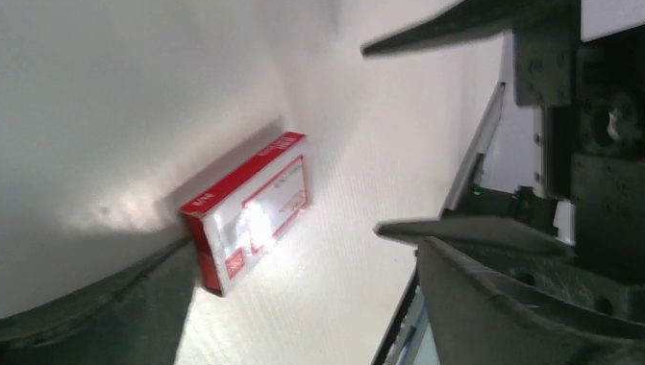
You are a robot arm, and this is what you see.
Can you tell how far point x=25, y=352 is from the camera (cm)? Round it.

~6 centimetres.

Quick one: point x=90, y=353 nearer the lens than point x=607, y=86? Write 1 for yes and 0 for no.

1

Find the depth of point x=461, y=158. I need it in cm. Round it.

~60 centimetres.

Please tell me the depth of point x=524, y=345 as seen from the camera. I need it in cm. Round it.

~8 centimetres.

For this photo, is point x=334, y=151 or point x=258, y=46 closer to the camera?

Point x=258, y=46.

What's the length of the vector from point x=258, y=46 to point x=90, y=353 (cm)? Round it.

~12 centimetres.

